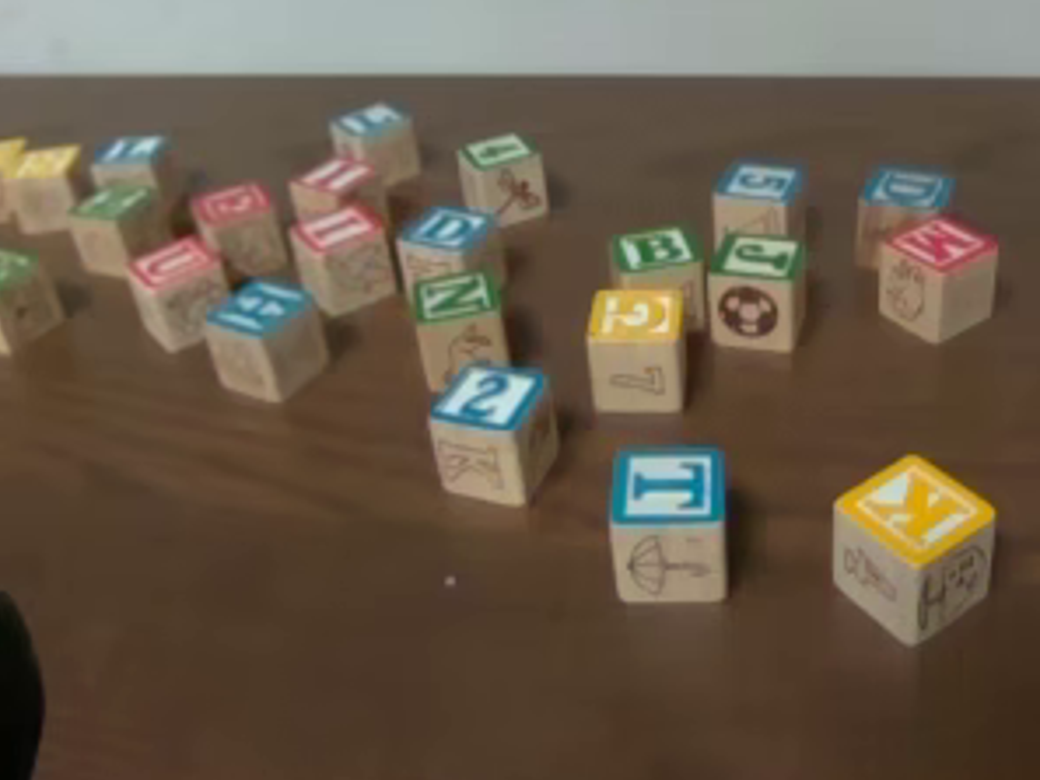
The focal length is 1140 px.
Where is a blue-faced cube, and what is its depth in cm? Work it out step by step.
Position in the image: (663, 515)
Endpoints: (668, 449), (668, 599)
Span in the image = 599 - 449 = 150 px
Actual span ≈ 4.1 cm
Depth = focal length * actual span / span in the image = 1140 * 4.1 / 150 = 31.2 cm
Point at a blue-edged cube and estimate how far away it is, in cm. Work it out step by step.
Position in the image: (267, 330)
Endpoints: (217, 375), (314, 307)
Span in the image = sqrt((314 - 217)^2 + (375 - 307)^2) = 118 px
Actual span ≈ 4.4 cm
Depth = focal length * actual span / span in the image = 1140 * 4.4 / 118 = 42.5 cm
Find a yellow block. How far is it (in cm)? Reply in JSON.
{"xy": [915, 505], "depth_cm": 29.5}
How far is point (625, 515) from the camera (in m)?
0.301
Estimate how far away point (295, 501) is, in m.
0.363
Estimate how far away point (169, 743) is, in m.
0.290
